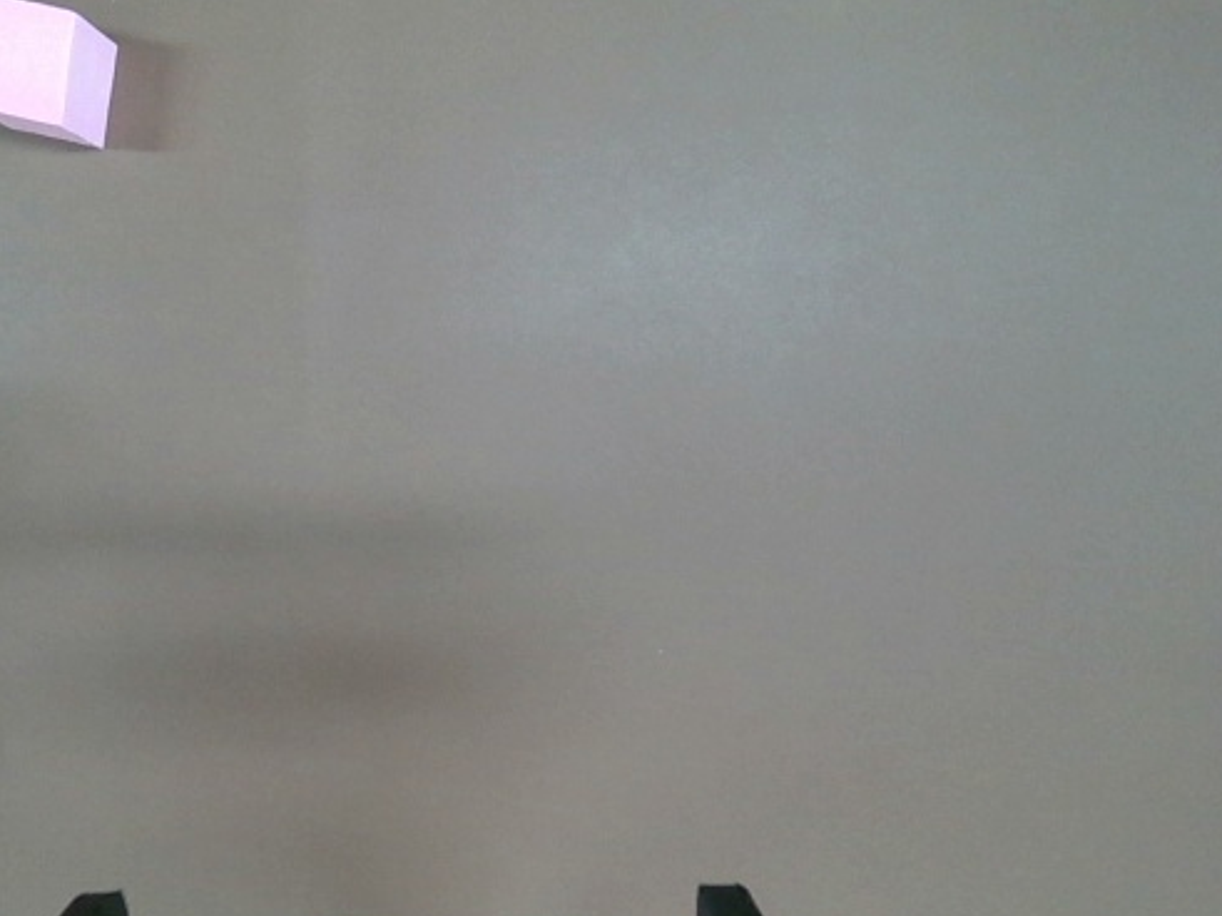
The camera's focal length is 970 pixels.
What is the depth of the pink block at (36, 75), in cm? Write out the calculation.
Real span ~ 6.8 cm
Edge pixels: (24, 131), (51, 7)
Apparent span = sqrt((51 - 24)**2 + (131 - 7)**2) = 127 px
Depth = focal length * real span / apparent span = 970 * 6.8 / 127 = 51.9 cm
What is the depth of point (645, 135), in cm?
59.1
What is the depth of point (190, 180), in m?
0.606
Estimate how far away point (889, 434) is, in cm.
62.0
